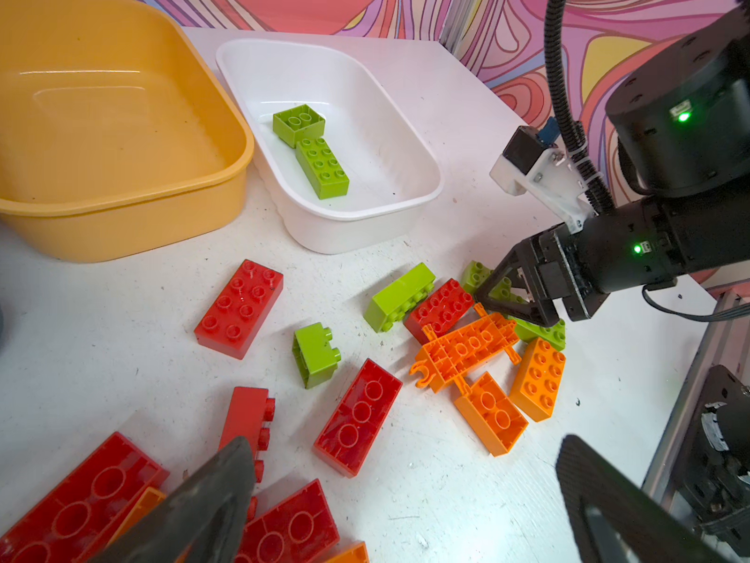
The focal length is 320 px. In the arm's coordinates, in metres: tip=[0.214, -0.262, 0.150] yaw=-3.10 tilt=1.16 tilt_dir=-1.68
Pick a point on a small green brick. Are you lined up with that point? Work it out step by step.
Small green brick: pixel (407, 292)
Spot straight below the gripper: (327, 504)
Offset right in the image ~ 0.042 m
Offset up in the image ~ 0.137 m
Image right, in the arm's axes = (cos(yaw), sin(yaw)) = (cos(-3.10), sin(-3.10)) = (-0.999, -0.042)
Image up, in the arm's axes = (-sin(yaw), cos(yaw)) = (0.042, -0.999)
Move = offset right * image right + offset up * image up = 0.042 * (-0.999, -0.042) + 0.137 * (0.042, -0.999) = (-0.036, -0.139) m
Target = tip + move = (0.214, -0.262) + (-0.036, -0.139) = (0.178, -0.401) m
Distance to move = sqrt((-0.036)**2 + (-0.139)**2) = 0.144 m
Lined up (within 0.02 m)? 0.144 >= 0.02, so no
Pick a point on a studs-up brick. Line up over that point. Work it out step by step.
Studs-up brick: pixel (228, 327)
Spot straight below the gripper: (327, 504)
Offset right in the image ~ -0.082 m
Offset up in the image ~ 0.089 m
Image right, in the arm's axes = (cos(yaw), sin(yaw)) = (cos(-3.10), sin(-3.10)) = (-0.999, -0.042)
Image up, in the arm's axes = (-sin(yaw), cos(yaw)) = (0.042, -0.999)
Move = offset right * image right + offset up * image up = -0.082 * (-0.999, -0.042) + 0.089 * (0.042, -0.999) = (0.086, -0.085) m
Target = tip + move = (0.214, -0.262) + (0.086, -0.085) = (0.300, -0.347) m
Distance to move = sqrt(0.086**2 + (-0.085)**2) = 0.121 m
Lined up before moving (within 0.02 m)? 0.121 >= 0.02, so no
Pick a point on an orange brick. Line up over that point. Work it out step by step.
Orange brick: pixel (538, 380)
Spot straight below the gripper: (327, 504)
Offset right in the image ~ 0.168 m
Offset up in the image ~ 0.086 m
Image right, in the arm's axes = (cos(yaw), sin(yaw)) = (cos(-3.10), sin(-3.10)) = (-0.999, -0.042)
Image up, in the arm's axes = (-sin(yaw), cos(yaw)) = (0.042, -0.999)
Move = offset right * image right + offset up * image up = 0.168 * (-0.999, -0.042) + 0.086 * (0.042, -0.999) = (-0.164, -0.093) m
Target = tip + move = (0.214, -0.262) + (-0.164, -0.093) = (0.050, -0.355) m
Distance to move = sqrt((-0.164)**2 + (-0.093)**2) = 0.189 m
Lined up before moving (within 0.02 m)? 0.189 >= 0.02, so no
